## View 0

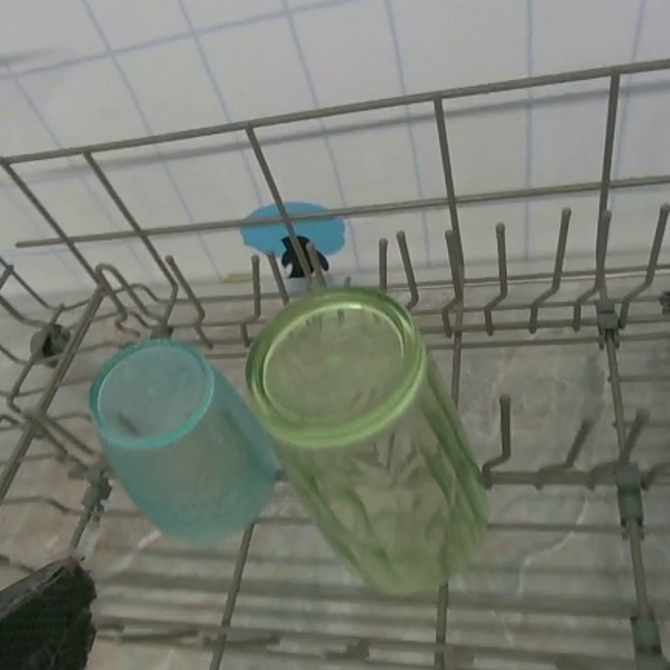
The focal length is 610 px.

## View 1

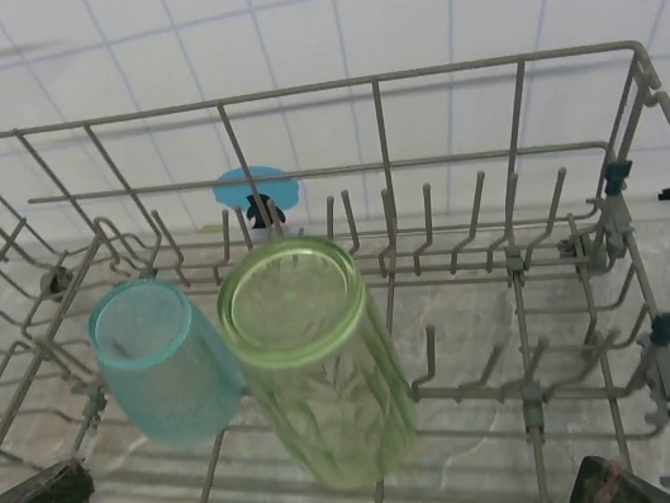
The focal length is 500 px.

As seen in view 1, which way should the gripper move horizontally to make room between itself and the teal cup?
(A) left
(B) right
B

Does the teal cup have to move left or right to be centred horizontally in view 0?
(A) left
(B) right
B

